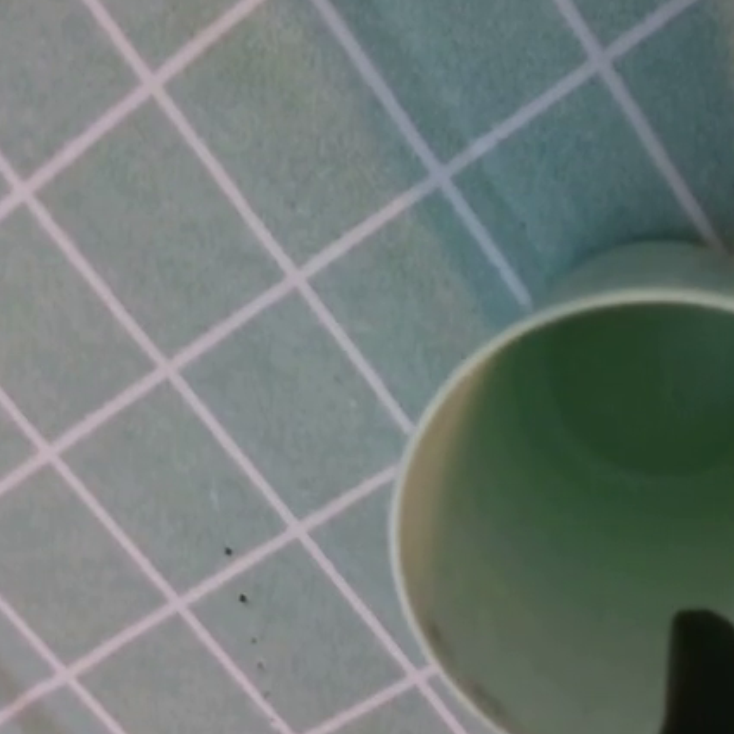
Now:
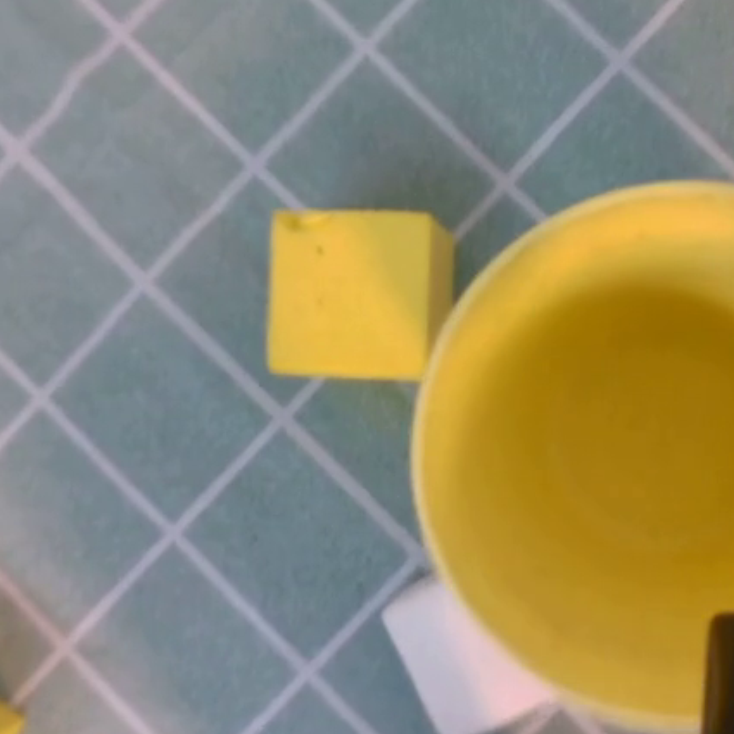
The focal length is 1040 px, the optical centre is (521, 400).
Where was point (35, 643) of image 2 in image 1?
out of view
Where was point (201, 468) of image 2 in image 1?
out of view
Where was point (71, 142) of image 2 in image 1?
out of view
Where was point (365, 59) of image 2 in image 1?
out of view
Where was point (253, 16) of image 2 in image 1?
out of view
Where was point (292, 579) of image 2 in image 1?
out of view
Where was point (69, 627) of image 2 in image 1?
out of view
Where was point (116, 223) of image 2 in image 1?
out of view
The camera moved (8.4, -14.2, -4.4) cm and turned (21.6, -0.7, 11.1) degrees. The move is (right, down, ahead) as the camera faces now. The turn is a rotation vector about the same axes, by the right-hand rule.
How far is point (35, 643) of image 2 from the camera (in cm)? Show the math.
Match in image 1: out of view, so can't triangulate
Depth by eye ≈ 24.1 cm
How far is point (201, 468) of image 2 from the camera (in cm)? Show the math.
Match in image 1: out of view, so can't triangulate
Depth by eye ≈ 23.6 cm
